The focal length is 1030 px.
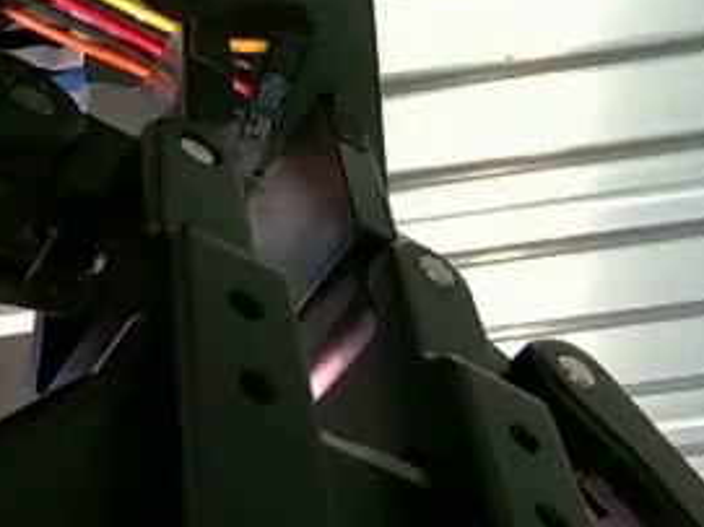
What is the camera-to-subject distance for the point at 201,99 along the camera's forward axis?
135 millimetres

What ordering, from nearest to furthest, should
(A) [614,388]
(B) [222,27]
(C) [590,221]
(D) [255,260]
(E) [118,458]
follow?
(E) [118,458] → (D) [255,260] → (A) [614,388] → (B) [222,27] → (C) [590,221]

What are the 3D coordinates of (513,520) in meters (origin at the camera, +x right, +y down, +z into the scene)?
(0.013, 0.021, 0.088)

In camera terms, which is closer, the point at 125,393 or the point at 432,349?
the point at 125,393

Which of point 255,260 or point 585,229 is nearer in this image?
point 255,260

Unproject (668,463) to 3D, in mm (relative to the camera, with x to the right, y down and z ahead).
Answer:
(34, 22, 121)

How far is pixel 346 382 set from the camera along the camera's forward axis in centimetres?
12.3

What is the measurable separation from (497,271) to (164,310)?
0.34 m

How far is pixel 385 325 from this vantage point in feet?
0.40

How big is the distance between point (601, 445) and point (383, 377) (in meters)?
0.03

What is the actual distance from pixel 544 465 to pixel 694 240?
1.141ft

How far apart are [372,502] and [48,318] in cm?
4.3

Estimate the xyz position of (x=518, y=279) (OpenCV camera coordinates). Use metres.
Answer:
(0.064, 0.006, 0.424)

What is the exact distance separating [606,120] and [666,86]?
23 mm

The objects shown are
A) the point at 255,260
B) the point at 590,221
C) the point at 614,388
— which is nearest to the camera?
the point at 255,260

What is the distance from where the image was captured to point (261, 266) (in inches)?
3.99

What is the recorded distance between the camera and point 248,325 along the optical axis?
0.09 meters

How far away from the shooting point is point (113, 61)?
15.7cm

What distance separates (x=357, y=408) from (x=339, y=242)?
0.02 metres

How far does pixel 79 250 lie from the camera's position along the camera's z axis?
11.2 cm

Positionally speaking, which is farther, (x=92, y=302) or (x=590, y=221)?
(x=590, y=221)

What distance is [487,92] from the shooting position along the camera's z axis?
1.227 ft

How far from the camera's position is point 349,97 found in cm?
17.2
